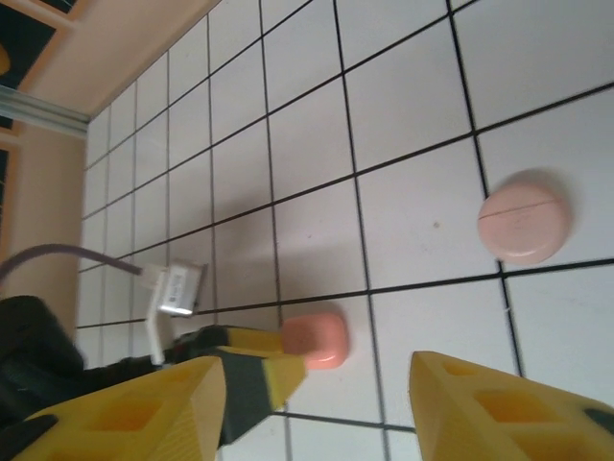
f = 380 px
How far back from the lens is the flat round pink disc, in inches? about 8.6 inches
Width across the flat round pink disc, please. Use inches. about 1.9 inches
